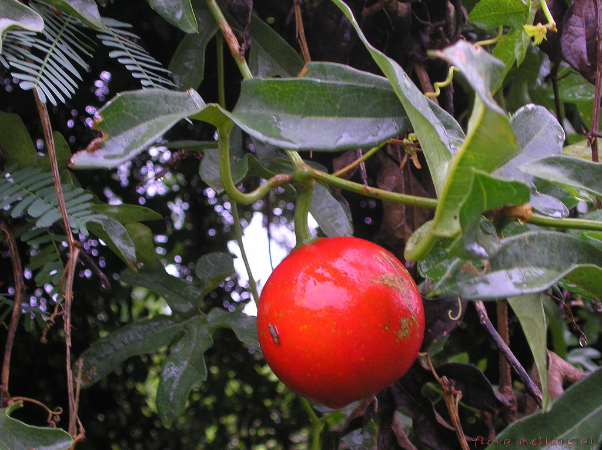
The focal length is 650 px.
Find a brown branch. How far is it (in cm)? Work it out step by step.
Pixel: (70, 263)
Endpoints: (33, 90), (74, 433)
Size in pixels = sqrt((74 - 33)^2 + (433 - 90)^2) = 345 px
True size: about 11.8 cm
Distance = focal length * true size / size in pixels = 650 * 11.8 / 345 = 22.2 cm
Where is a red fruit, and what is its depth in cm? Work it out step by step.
Pixel: (340, 321)
Endpoints: (283, 382), (395, 258)
Size in pixels = sqrt((395 - 283)^2 + (382 - 258)^2) = 167 px
True size: about 5.0 cm
Distance = focal length * true size / size in pixels = 650 * 5.0 / 167 = 19.5 cm
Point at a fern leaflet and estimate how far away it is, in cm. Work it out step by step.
Pixel: (133, 55)
Endpoints: (102, 18), (166, 87)
Size in pixels = sqrt((166 - 102)^2 + (87 - 18)^2) = 94 px
True size: about 3.5 cm
Distance = focal length * true size / size in pixels = 650 * 3.5 / 94 = 24.2 cm
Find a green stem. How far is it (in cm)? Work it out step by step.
Pixel: (370, 190)
Endpoints: (305, 173), (436, 205)
Size in pixels = sqrt((436 - 305)^2 + (205 - 173)^2) = 135 px
True size: about 4.3 cm
Distance = focal length * true size / size in pixels = 650 * 4.3 / 135 = 20.7 cm
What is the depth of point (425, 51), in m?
0.30
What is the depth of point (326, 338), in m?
0.19
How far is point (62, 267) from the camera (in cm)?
24.4
